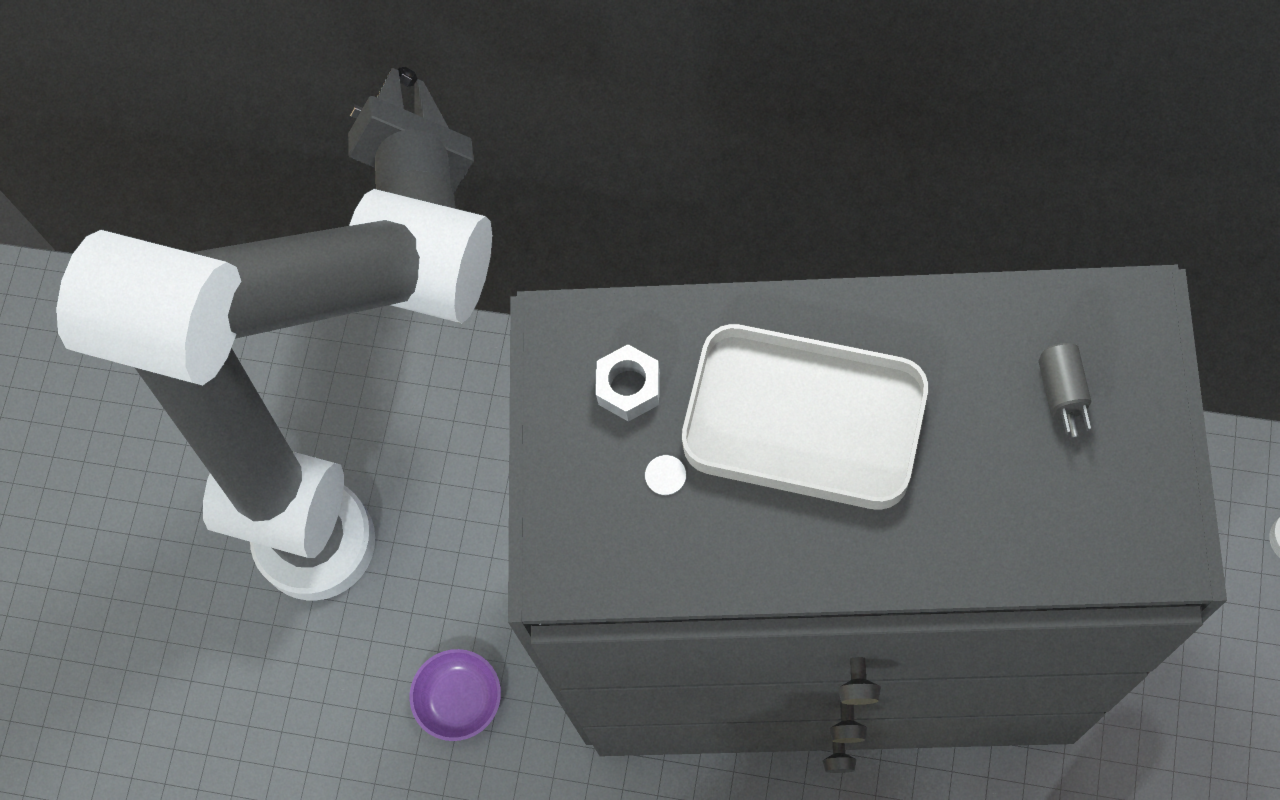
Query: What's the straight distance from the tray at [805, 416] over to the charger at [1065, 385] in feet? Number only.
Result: 0.5
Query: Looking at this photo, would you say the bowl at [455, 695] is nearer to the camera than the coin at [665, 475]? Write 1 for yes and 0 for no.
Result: 0
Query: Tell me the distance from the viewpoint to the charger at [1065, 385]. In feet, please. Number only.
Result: 3.6
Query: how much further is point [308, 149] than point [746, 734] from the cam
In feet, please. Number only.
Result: 1.8
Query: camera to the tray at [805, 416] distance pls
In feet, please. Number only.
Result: 3.7
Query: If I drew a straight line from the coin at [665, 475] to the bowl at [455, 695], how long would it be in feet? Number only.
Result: 1.8
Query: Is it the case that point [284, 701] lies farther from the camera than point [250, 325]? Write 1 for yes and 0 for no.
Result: 1
